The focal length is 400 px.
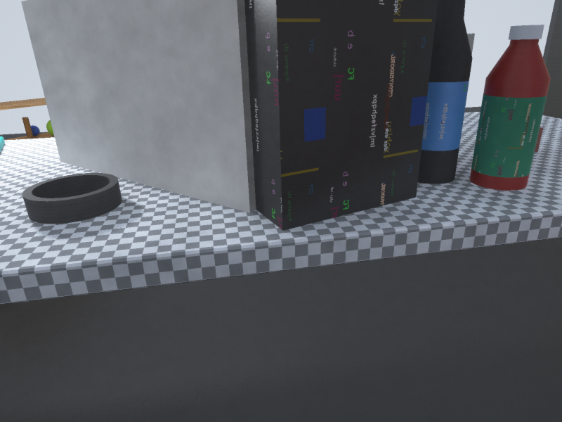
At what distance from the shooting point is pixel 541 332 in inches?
48.71

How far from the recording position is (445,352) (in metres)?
1.167

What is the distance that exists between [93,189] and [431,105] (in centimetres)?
40.0

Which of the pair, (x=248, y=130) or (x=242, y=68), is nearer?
(x=242, y=68)

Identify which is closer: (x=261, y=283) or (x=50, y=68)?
(x=50, y=68)

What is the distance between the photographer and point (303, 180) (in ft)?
1.165

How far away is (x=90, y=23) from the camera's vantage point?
45.7cm

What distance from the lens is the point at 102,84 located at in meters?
0.482

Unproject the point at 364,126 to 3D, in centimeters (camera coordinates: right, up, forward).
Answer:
(7.7, 7.8, 36.7)

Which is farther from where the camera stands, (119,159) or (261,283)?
(261,283)

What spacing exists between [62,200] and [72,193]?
86 millimetres

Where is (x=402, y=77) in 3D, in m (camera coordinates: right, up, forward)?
(0.112, 0.124, 0.369)

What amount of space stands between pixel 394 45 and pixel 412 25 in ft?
0.083

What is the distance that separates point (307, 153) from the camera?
1.141 feet

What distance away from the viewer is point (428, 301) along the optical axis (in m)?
1.400

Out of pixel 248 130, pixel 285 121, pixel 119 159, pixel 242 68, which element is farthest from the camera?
pixel 119 159

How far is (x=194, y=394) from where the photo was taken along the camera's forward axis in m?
1.050

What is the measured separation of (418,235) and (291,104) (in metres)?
0.166

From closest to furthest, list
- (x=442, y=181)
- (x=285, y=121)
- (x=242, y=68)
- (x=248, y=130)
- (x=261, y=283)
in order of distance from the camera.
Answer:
(x=285, y=121), (x=242, y=68), (x=248, y=130), (x=442, y=181), (x=261, y=283)

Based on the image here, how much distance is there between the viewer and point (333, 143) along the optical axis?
357 mm

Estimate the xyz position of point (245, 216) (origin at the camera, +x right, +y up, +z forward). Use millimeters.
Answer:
(-35, -6, 396)

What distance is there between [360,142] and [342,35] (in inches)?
3.72

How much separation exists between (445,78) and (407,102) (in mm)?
80
